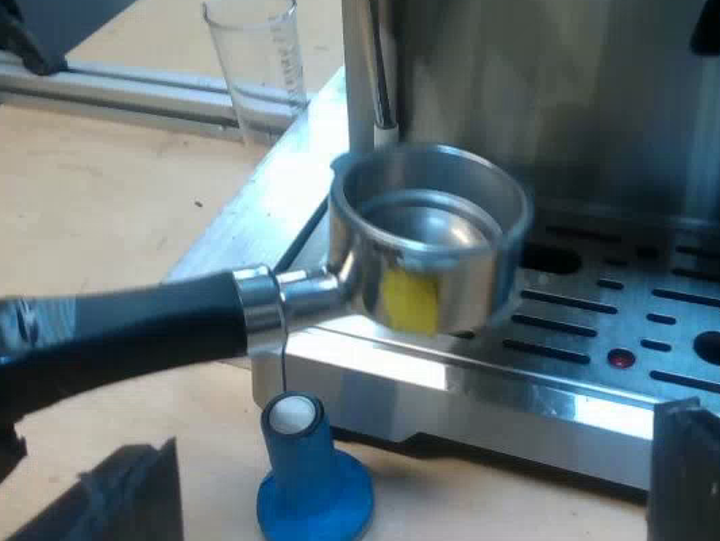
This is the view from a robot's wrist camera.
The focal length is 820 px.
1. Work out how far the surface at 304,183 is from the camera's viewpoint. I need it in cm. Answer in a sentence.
Its depth is about 45.5 cm.
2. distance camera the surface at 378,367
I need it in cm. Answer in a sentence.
That's 34.7 cm.
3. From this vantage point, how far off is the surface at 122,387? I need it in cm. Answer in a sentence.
That's 42.7 cm.
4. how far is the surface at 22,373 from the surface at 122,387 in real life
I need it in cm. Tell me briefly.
roughly 22.2 cm
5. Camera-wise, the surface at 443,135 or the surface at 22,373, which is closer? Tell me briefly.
Looks like the surface at 22,373.
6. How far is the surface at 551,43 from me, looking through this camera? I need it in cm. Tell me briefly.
Somewhere near 35.9 cm.
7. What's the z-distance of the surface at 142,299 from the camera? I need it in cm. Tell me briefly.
About 22.7 cm from the camera.
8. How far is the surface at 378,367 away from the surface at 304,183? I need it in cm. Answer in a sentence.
My estimate is 14.5 cm.
